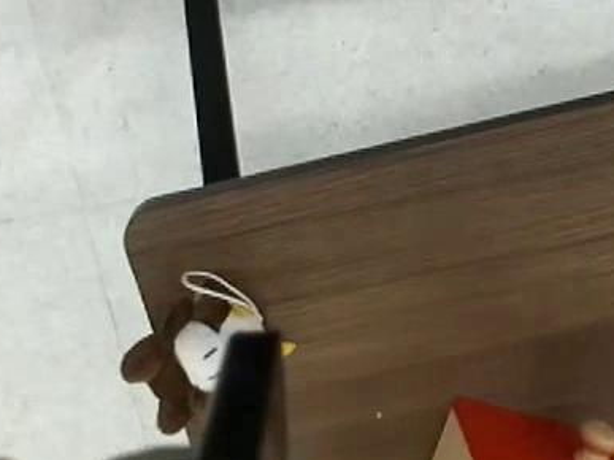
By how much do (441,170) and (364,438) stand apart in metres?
0.139

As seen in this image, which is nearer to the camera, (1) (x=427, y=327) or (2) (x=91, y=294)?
(1) (x=427, y=327)

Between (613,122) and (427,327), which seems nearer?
(613,122)

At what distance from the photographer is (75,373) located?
4.453 feet

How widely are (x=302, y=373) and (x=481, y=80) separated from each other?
71.5 centimetres

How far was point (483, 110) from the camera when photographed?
121.4 cm

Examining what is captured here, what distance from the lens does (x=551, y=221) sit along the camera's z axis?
1.717 feet

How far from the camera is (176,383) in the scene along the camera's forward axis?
52.5 cm

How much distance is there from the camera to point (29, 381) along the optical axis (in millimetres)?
1362

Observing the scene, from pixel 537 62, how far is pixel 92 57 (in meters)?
0.457

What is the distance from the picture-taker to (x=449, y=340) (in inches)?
21.44

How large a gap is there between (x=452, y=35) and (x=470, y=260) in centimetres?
69.5

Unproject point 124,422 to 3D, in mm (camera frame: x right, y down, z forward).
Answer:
(-210, 225, 1378)

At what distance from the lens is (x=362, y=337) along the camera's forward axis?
54.5 centimetres

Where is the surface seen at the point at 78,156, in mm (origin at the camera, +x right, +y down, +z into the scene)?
(-239, -78, 1258)

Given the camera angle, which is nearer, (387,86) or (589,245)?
(589,245)

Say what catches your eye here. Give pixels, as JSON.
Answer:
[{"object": "brown-and-white plush toy", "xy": [199, 357]}]

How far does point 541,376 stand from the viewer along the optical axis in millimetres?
550
